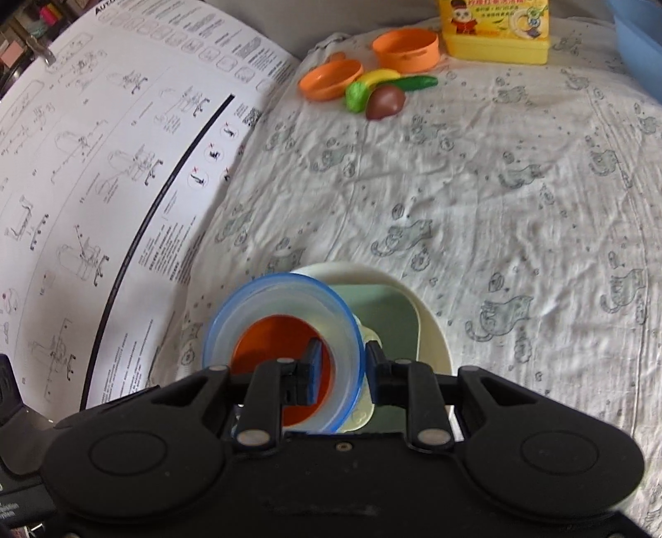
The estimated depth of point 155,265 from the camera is thirty-five centimetres.
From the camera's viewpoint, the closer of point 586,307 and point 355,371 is point 355,371.
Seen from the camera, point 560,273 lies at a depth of nineteen centimetres.
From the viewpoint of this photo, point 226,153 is forty-one centimetres away.
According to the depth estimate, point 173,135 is thirty-seven centimetres from the camera.
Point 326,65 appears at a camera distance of thirty-nine centimetres.
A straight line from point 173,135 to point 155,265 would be twenty centimetres long.
